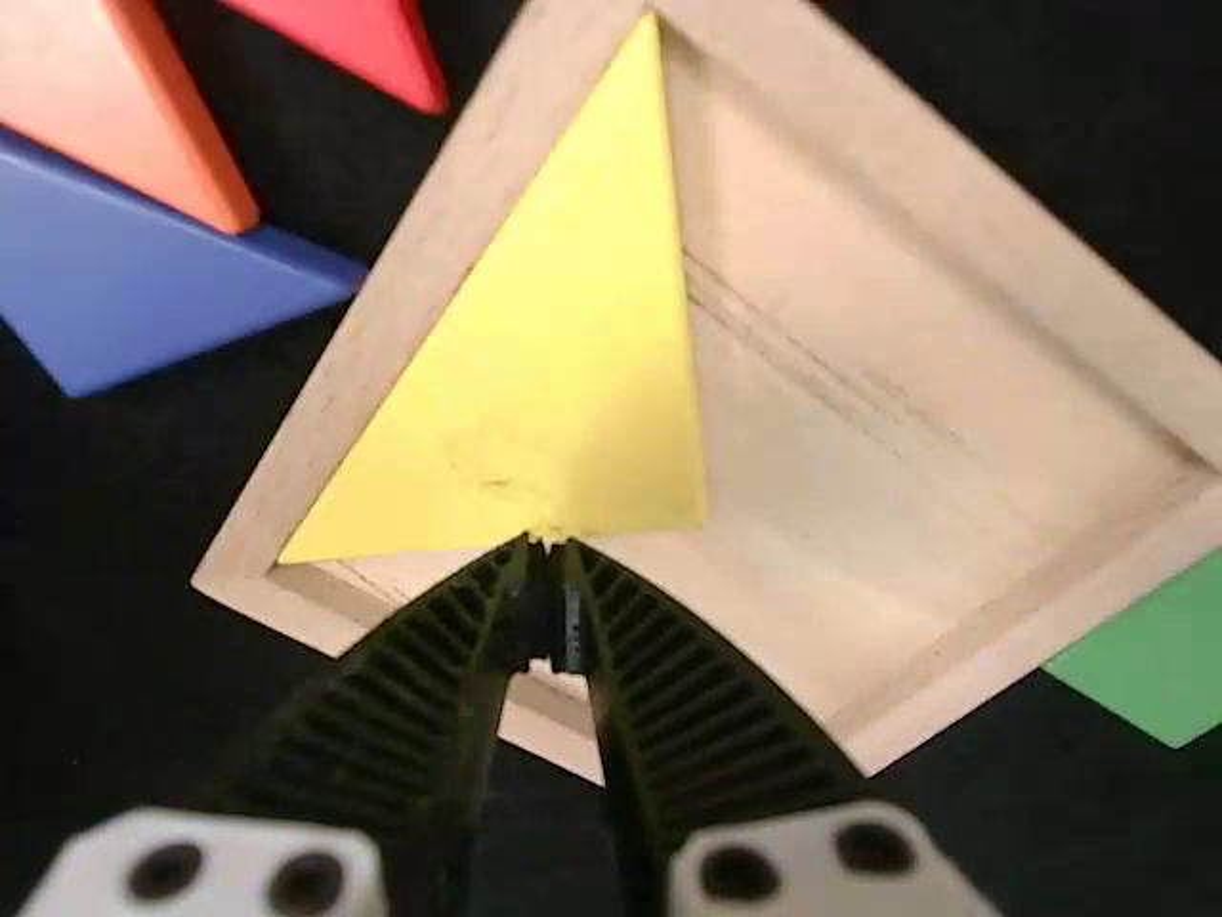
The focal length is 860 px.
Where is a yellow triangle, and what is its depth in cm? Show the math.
Pixel: (554, 381)
Edge pixels: (462, 286), (701, 448)
Size in pixels = sqrt((701 - 462)^2 + (448 - 286)^2) = 289 px
Physical size ≈ 4.3 cm
Distance = focal length * physical size / size in pixels = 860 * 4.3 / 289 = 12.8 cm
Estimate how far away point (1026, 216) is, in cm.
11.2
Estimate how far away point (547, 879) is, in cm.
20.4
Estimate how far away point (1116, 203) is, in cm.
11.4
